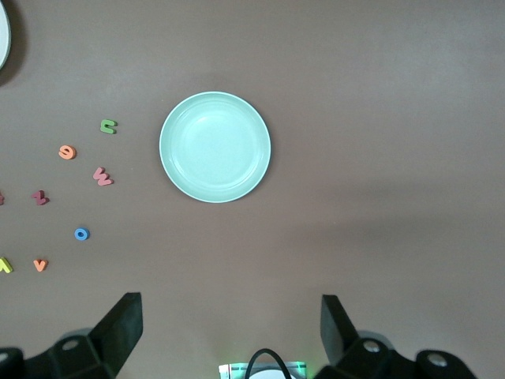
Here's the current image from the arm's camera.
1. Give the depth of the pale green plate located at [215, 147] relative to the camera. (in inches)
The range from the camera to the pale green plate located at [215, 147] is 22.3in.
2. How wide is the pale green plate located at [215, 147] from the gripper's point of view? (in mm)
Width-wise, the pale green plate located at [215, 147] comes in at 201mm.
